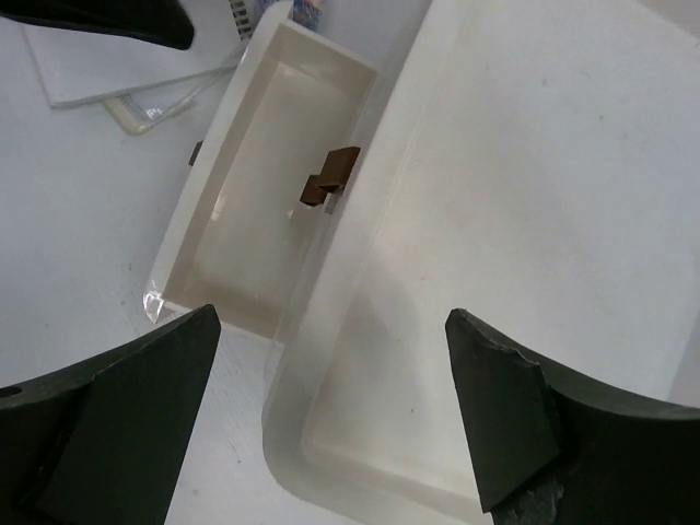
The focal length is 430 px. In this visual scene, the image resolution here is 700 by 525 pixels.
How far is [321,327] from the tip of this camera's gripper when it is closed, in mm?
21

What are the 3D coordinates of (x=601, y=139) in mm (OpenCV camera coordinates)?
(117, -60, 198)

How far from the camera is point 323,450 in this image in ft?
0.563

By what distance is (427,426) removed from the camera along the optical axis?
18.7 centimetres

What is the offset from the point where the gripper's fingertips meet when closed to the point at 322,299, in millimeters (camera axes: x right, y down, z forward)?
(-5, -5, 19)

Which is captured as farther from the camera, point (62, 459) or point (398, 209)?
point (398, 209)

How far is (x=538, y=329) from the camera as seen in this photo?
7.70 inches

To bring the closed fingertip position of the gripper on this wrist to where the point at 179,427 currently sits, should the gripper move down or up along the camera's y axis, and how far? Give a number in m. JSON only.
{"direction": "down", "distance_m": 0.027}

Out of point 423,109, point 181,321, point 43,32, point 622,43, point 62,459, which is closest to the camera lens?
point 62,459

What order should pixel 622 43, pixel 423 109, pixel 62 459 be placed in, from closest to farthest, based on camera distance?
pixel 62 459 → pixel 423 109 → pixel 622 43

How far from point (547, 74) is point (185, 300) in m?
0.313

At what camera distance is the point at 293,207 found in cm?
41.2

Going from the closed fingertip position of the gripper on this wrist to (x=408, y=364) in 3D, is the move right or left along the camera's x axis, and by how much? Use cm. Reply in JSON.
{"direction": "right", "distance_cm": 3.1}

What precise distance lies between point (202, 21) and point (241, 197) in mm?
159

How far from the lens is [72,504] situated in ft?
0.242

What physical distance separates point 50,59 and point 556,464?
1.497 feet

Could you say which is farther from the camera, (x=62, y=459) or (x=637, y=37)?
(x=637, y=37)

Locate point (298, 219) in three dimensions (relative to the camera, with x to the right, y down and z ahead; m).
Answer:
(-0.050, -0.048, 0.413)

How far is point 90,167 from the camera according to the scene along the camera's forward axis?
378mm

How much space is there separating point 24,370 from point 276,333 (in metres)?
0.221

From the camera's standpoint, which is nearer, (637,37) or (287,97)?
(637,37)

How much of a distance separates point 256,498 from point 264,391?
0.106m

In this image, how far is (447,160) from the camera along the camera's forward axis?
0.184m

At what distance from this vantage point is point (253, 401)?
0.410m

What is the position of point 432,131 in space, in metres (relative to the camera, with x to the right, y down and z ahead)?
(0.035, -0.058, 0.180)

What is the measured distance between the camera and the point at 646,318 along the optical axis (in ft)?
0.674
